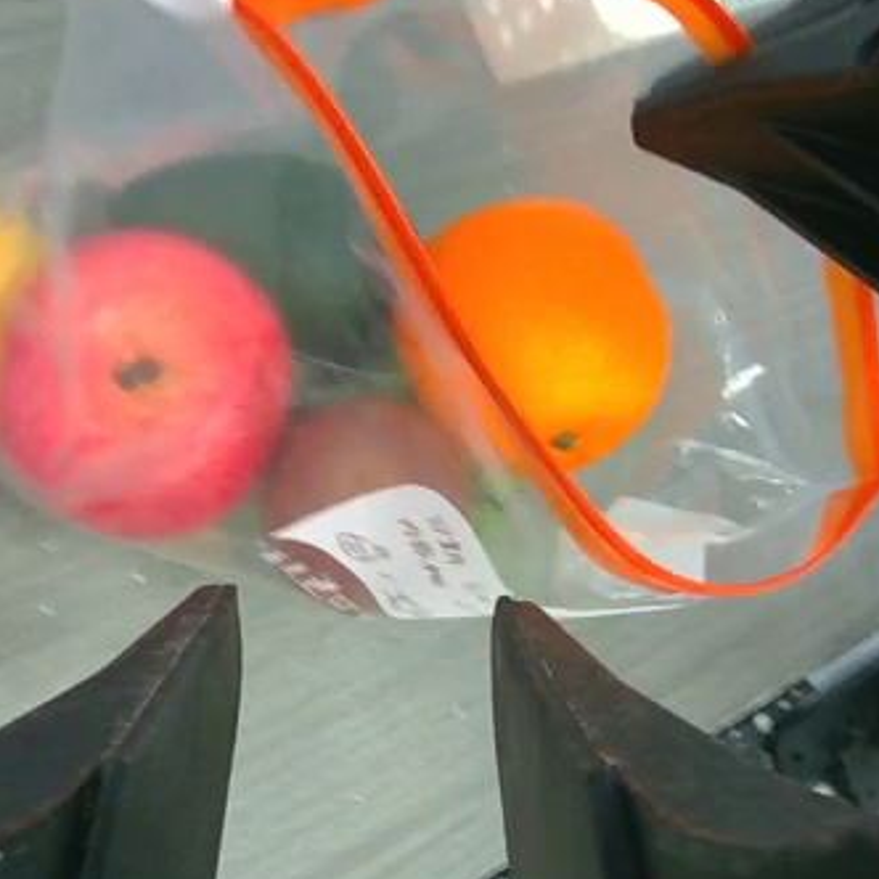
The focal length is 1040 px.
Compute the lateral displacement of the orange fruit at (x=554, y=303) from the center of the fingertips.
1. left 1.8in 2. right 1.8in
2.

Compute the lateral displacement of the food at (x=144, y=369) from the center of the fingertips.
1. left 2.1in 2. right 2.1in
1.

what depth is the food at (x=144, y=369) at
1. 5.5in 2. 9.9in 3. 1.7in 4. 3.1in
2.

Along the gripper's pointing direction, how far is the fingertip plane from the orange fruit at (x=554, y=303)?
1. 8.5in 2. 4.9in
2.

